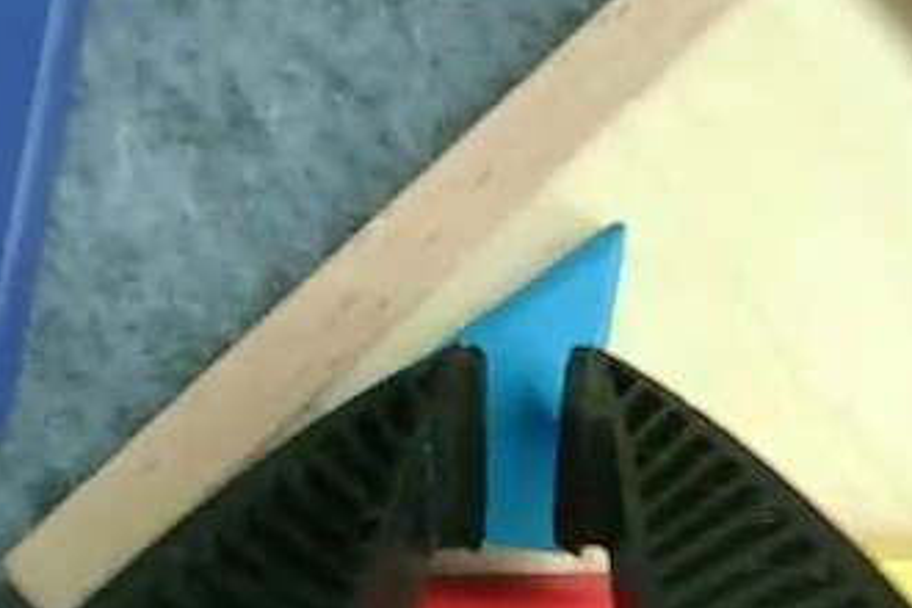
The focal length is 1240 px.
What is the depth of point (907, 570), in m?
0.132
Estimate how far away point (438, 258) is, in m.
0.128
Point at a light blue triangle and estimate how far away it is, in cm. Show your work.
Location: (576, 302)
Edge pixels: (484, 540), (547, 269)
Span in pixels = √((547 − 484)² + (540 − 269)²) = 278 px
Physical span ≈ 2.8 cm
Depth = focal length × physical span ÷ span in pixels = 1240 × 2.8 ÷ 278 = 12.5 cm
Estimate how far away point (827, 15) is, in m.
0.142
